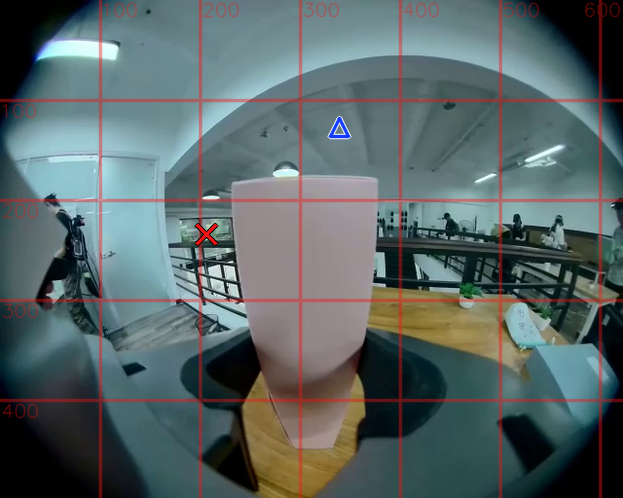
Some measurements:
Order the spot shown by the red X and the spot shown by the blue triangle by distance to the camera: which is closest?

spot shown by the blue triangle

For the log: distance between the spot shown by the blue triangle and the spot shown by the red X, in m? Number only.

6.12

